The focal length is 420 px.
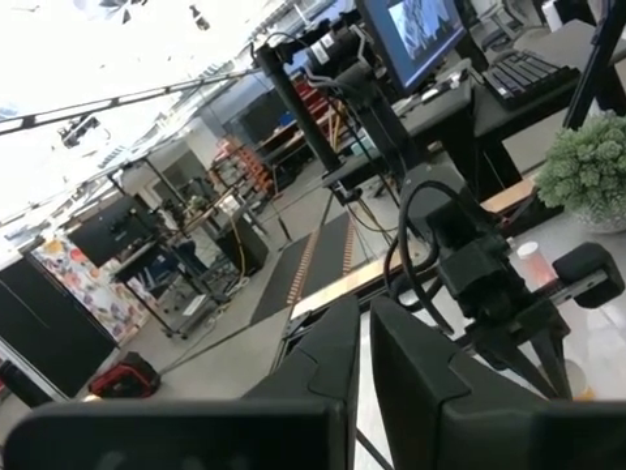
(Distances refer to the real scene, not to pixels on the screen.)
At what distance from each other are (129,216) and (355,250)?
2.256 m

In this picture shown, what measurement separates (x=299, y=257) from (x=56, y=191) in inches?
114.76

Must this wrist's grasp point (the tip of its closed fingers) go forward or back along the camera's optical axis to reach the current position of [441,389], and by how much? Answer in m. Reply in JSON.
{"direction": "back", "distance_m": 0.049}

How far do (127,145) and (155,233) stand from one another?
1.513 metres

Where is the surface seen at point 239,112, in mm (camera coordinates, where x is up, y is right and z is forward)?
(1525, -917, 5322)

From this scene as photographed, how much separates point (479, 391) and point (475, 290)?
320mm

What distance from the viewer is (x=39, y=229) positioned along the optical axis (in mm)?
4671

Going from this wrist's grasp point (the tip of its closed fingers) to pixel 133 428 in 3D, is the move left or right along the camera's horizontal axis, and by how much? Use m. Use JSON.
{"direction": "left", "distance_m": 0.029}

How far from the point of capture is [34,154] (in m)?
4.656

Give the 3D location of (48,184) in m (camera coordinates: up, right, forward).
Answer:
(0.555, -2.921, 4.735)

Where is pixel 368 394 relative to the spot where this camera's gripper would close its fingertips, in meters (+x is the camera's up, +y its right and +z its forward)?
(-0.197, 0.062, 0.459)

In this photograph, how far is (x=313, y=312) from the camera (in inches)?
34.18

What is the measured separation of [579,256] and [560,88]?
0.695m

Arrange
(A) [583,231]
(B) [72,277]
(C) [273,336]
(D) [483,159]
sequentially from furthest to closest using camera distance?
(B) [72,277] → (C) [273,336] → (D) [483,159] → (A) [583,231]

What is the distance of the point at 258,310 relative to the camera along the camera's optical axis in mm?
3634

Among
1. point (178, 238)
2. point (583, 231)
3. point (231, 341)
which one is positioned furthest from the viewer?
point (178, 238)

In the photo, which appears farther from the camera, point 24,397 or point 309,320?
point 24,397

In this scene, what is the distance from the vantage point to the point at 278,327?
3.081 metres

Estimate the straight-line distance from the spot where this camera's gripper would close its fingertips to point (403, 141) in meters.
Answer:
0.402

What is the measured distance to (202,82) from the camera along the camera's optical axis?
5.136m

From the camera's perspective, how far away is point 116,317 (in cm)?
526.0

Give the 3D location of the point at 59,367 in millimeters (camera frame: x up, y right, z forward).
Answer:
(-1324, -2532, 4250)

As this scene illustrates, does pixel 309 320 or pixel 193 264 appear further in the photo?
pixel 193 264

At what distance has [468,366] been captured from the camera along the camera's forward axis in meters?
0.066

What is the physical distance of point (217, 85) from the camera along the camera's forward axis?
5.241 m

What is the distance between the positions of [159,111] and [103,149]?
2.577 ft

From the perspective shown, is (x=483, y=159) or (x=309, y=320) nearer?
(x=309, y=320)
